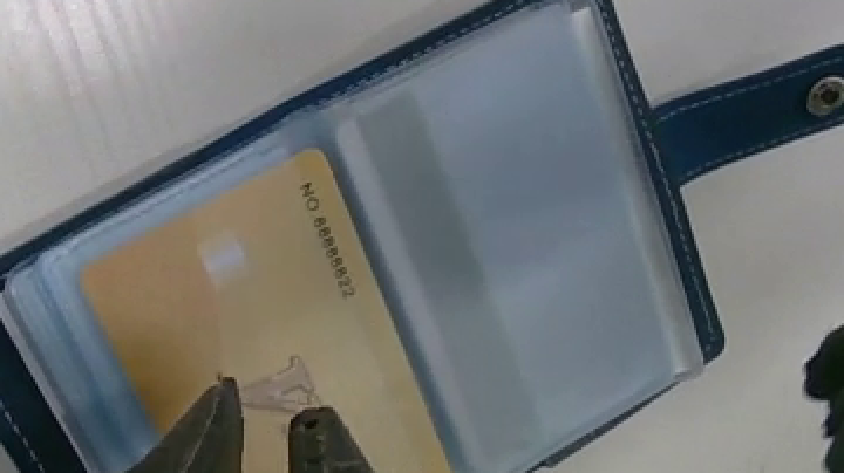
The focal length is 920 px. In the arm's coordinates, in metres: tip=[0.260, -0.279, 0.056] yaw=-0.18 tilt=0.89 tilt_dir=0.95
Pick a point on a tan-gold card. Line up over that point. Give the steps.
Tan-gold card: at (202, 303)
Going straight down, the gripper lands at: (178, 390)
Error right in the image: about 0.000 m
Error up in the image: about 0.018 m
Image right, in the arm's axes = (cos(yaw), sin(yaw)) = (cos(-0.18), sin(-0.18)) = (0.984, -0.179)
Image up, in the arm's axes = (-sin(yaw), cos(yaw)) = (0.179, 0.984)
Move = error right * image right + error up * image up = 0.000 * (0.984, -0.179) + 0.018 * (0.179, 0.984) = (0.003, 0.018) m
Target = tip + move = (0.260, -0.279) + (0.003, 0.018) = (0.263, -0.261) m
Distance to move = sqrt(0.003^2 + 0.018^2) = 0.018 m
Lined up to begin with (within 0.02 m)? 0.018 < 0.02, so yes
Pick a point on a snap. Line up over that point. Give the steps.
Snap: at (824, 94)
Going straight down, the gripper lands at: (178, 390)
Error right in the image: about 0.161 m
Error up in the image: about 0.065 m
Image right, in the arm's axes = (cos(yaw), sin(yaw)) = (cos(-0.18), sin(-0.18)) = (0.984, -0.179)
Image up, in the arm's axes = (-sin(yaw), cos(yaw)) = (0.179, 0.984)
Move = error right * image right + error up * image up = 0.161 * (0.984, -0.179) + 0.065 * (0.179, 0.984) = (0.170, 0.035) m
Target = tip + move = (0.260, -0.279) + (0.170, 0.035) = (0.430, -0.244) m
Distance to move = sqrt(0.170^2 + 0.035^2) = 0.174 m
Lined up to begin with (within 0.02 m)? 0.174 >= 0.02, so no
